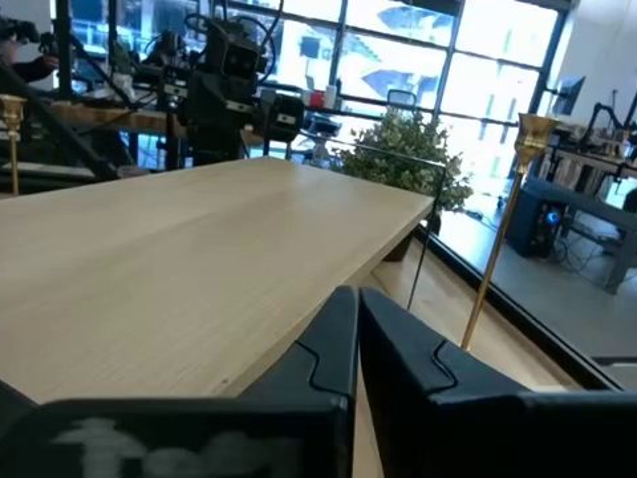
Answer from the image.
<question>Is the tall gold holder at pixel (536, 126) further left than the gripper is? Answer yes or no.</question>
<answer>No.</answer>
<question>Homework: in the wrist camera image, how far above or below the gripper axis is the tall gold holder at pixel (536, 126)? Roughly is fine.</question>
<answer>Jog 2cm up.</answer>
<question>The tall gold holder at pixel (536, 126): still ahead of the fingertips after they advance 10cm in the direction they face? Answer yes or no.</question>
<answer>Yes.</answer>
